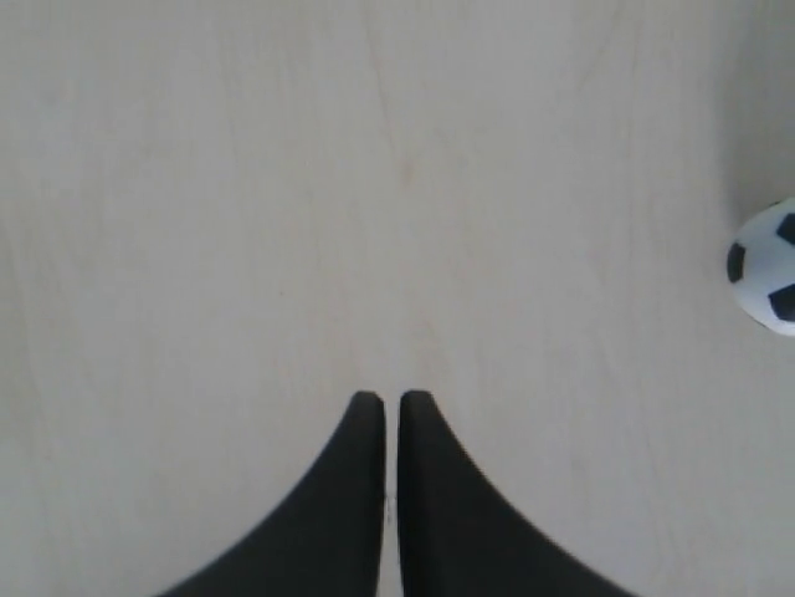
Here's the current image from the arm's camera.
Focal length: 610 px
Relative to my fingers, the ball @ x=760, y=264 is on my right.
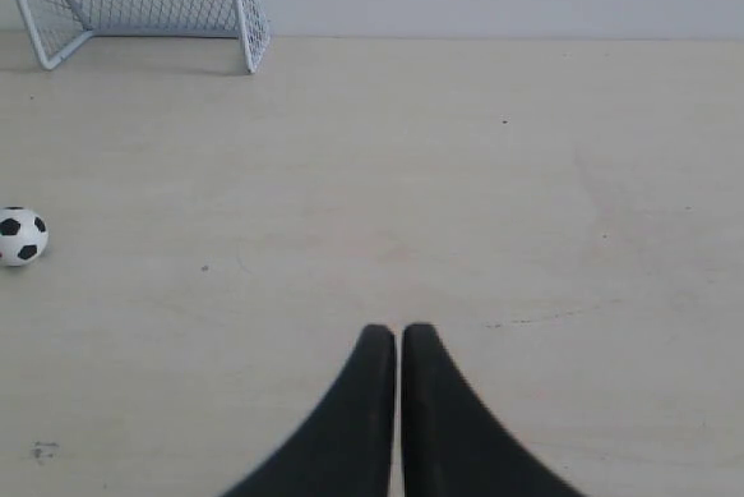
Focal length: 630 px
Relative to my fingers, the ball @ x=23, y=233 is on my left.
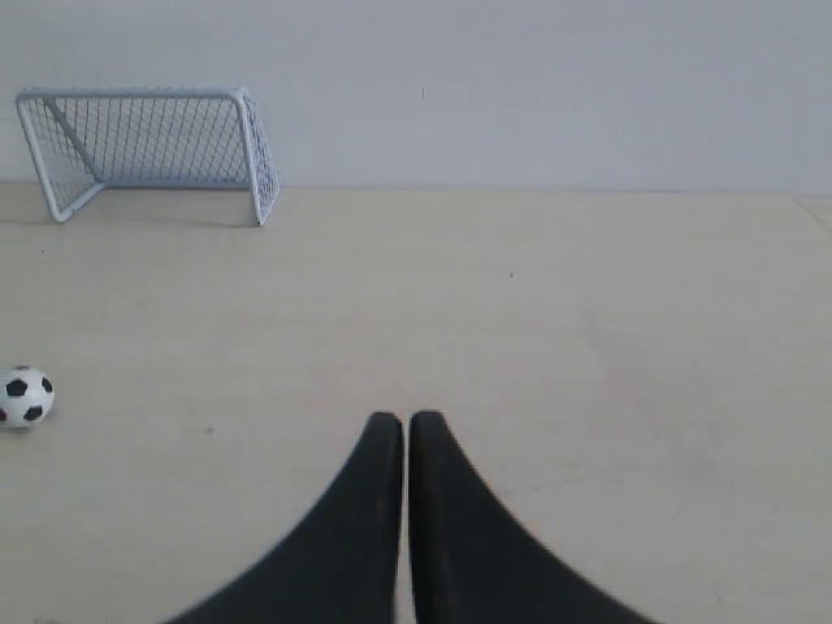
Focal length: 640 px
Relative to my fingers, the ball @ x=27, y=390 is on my left.
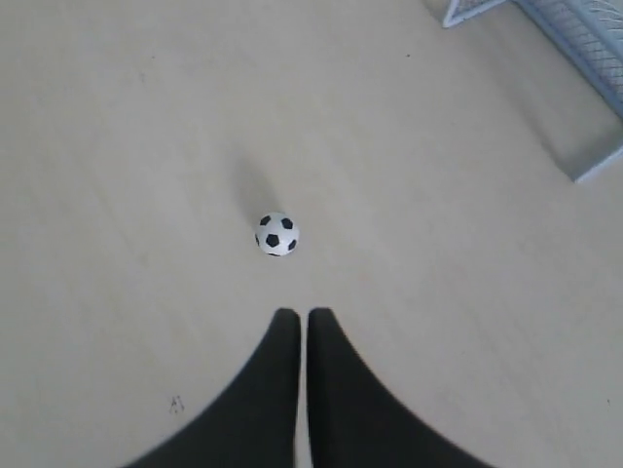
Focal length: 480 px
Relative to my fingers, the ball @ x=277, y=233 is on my left.
